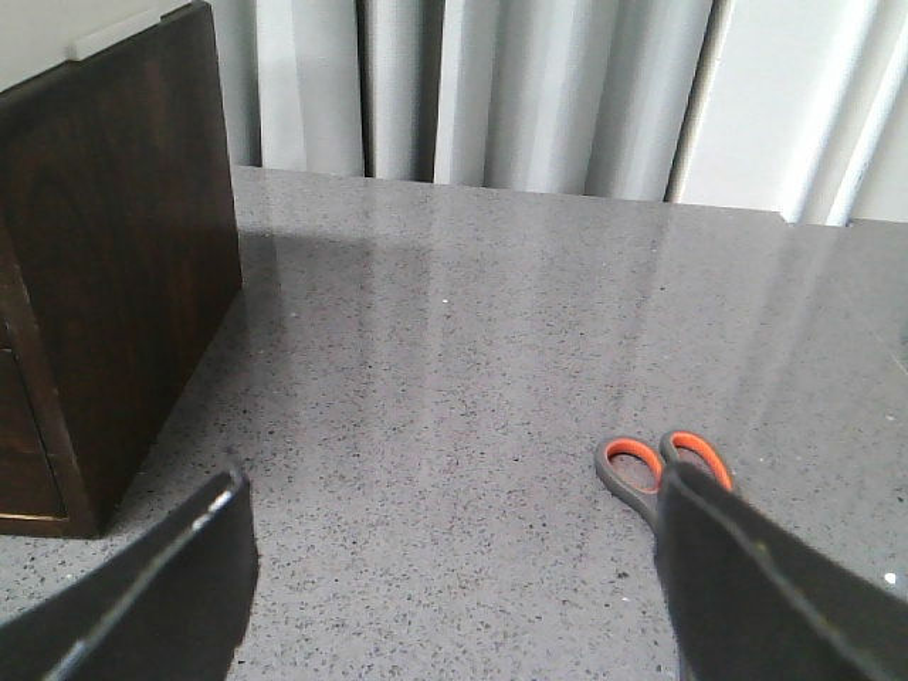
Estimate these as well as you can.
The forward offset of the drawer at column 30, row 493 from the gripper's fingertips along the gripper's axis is 7.1 in.
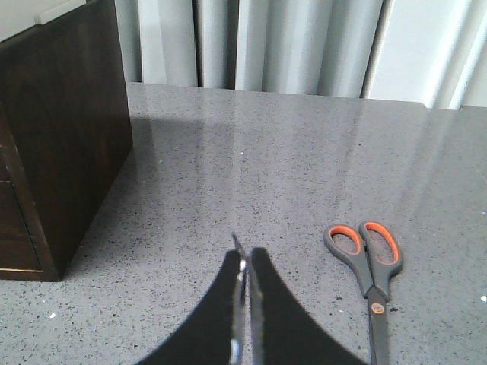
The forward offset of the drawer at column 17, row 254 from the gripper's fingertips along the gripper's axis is 7.2 in.
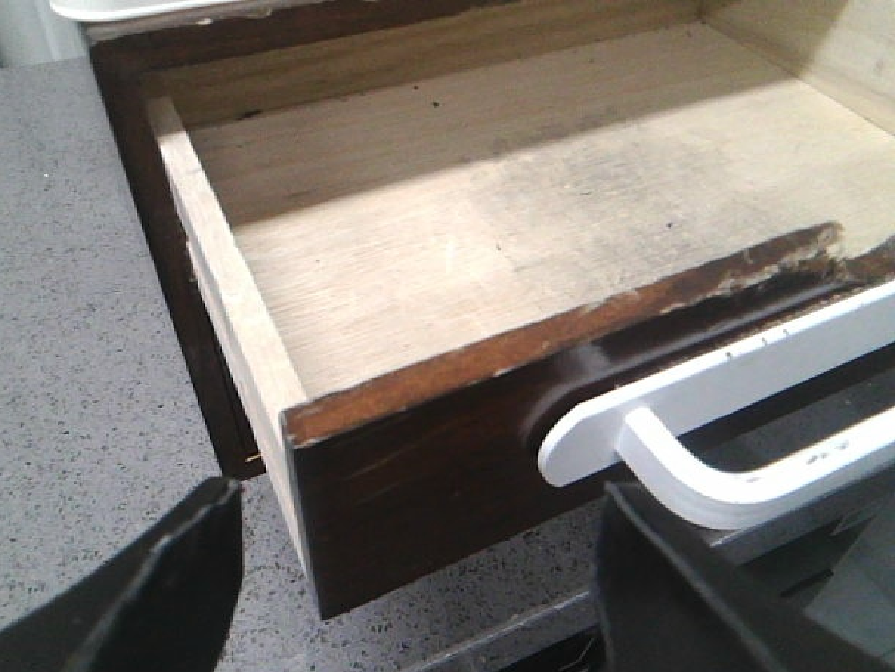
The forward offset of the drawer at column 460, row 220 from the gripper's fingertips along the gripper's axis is 7.5 in.
